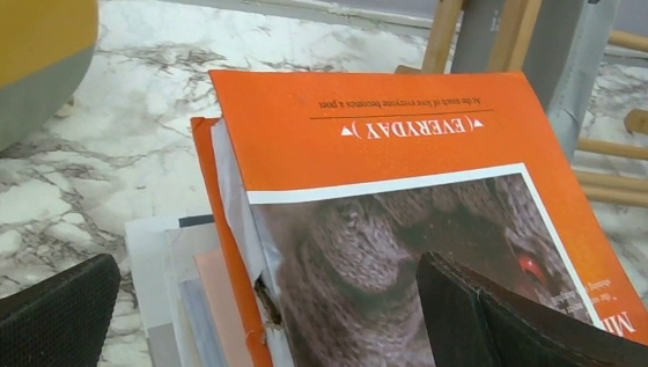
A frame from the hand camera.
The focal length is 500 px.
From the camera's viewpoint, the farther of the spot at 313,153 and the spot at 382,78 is the spot at 382,78.
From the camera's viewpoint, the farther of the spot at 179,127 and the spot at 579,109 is the spot at 179,127.
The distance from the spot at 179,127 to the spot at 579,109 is 34.8 centimeters.
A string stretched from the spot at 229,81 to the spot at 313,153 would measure 4.0 centimeters.
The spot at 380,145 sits 20.7 centimeters from the camera.
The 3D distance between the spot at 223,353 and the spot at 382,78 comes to 13.4 centimeters.
